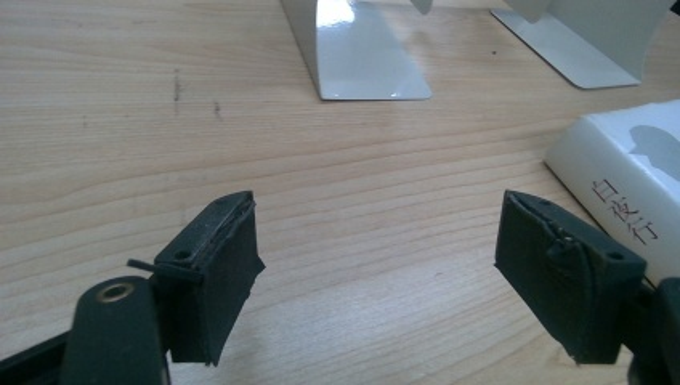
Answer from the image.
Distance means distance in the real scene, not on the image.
Prompt: Could you work out the distance between pixel (x=344, y=50) and pixel (x=324, y=265)?
Response: 17 centimeters

Prompt: Any idea how far pixel (x=504, y=34) is from pixel (x=167, y=239)?
Response: 34 centimeters

Prompt: Is pixel (x=504, y=34) or pixel (x=324, y=265) the nearer one?
Response: pixel (x=324, y=265)

